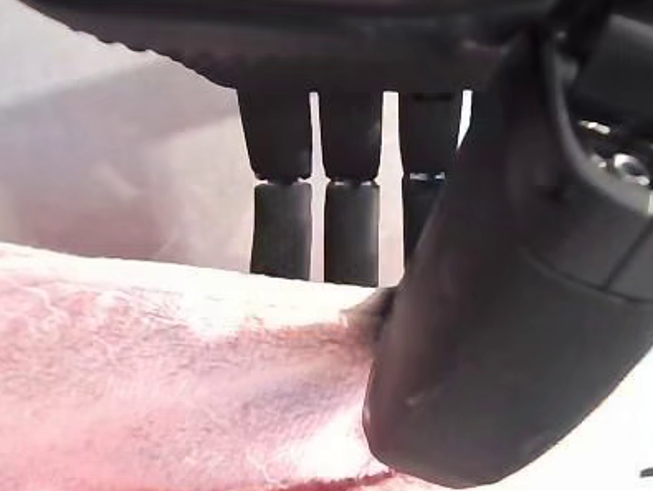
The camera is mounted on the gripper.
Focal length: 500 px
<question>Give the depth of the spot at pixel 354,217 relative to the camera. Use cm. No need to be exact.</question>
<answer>The spot at pixel 354,217 sits about 15cm away.</answer>
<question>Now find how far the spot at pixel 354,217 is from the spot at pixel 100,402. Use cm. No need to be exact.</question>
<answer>They're about 8cm apart.</answer>
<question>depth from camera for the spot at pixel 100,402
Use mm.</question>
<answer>The spot at pixel 100,402 sits about 118mm away.</answer>
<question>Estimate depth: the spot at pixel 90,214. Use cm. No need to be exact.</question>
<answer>21cm from the camera.</answer>
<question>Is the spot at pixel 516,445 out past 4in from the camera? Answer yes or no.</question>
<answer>no</answer>
